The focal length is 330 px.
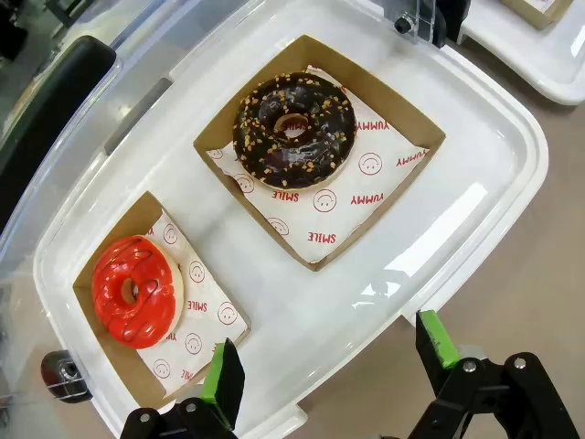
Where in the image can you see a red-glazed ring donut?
[135, 291]

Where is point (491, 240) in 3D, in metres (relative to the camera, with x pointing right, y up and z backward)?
(0.136, -0.012, -0.198)

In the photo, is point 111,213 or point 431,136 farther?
point 111,213

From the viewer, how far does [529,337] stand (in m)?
0.203

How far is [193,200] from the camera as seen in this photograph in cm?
27.4

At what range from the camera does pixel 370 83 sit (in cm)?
23.1

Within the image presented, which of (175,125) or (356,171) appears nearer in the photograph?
(356,171)

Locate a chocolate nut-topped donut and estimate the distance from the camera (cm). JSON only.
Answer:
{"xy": [295, 129], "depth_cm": 23.7}

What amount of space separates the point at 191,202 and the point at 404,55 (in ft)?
0.719

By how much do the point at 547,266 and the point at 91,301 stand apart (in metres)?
0.392

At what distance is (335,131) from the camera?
0.225m

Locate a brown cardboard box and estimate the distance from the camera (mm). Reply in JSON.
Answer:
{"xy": [416, 127], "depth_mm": 224}

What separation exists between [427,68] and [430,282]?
167 millimetres

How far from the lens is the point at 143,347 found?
252 millimetres

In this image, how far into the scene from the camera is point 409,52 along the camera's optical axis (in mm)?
237

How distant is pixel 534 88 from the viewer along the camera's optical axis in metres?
0.203

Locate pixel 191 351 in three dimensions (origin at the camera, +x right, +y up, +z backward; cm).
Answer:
(-8.4, -10.7, -25.5)

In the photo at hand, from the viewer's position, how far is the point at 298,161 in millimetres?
225

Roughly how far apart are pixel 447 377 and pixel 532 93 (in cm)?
26.8

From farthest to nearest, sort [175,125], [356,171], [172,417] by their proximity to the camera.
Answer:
[175,125] > [356,171] > [172,417]
